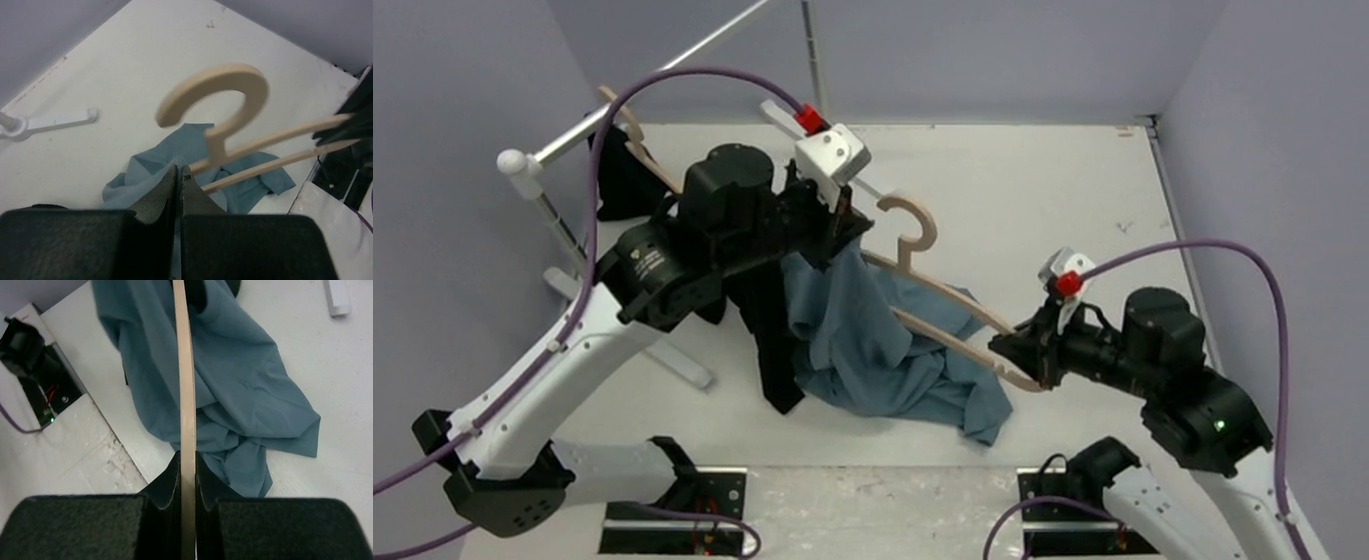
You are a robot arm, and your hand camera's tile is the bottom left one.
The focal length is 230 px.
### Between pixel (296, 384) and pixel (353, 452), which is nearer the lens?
pixel (353, 452)

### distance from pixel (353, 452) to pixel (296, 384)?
14.8 cm

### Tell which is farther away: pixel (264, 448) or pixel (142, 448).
pixel (142, 448)

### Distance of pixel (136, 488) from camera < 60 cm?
yes

